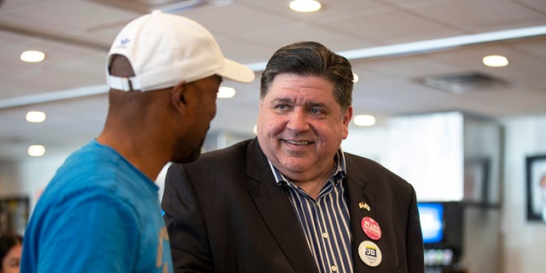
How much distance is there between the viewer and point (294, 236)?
85.6 inches

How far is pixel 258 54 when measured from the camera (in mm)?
6844

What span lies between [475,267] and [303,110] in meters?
8.34

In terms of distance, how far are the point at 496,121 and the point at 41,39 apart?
6210mm

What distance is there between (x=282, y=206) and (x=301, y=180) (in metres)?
0.12

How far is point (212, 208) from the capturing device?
2170 millimetres

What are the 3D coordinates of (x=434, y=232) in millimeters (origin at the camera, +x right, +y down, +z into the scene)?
(1819, 1080, 9578)

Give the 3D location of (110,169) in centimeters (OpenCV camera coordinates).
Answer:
(-27, 5, 142)

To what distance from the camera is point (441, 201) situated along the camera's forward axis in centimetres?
950

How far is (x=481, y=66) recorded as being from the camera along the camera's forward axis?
23.5 feet

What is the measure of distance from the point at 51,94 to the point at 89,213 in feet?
25.8

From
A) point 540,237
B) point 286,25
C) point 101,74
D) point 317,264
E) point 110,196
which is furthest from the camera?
point 540,237

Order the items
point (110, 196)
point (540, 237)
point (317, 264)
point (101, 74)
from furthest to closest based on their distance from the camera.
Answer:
point (540, 237) → point (101, 74) → point (317, 264) → point (110, 196)

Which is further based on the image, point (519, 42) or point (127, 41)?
point (519, 42)

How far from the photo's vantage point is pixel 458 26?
5.80m

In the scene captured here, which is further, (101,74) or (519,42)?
(101,74)

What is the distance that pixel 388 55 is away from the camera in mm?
6688

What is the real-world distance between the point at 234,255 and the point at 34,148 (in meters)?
12.6

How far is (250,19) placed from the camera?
18.5 ft

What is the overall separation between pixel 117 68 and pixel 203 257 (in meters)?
0.75

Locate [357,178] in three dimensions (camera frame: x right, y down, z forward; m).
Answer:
(0.24, 0.12, 2.43)

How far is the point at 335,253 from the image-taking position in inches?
88.4
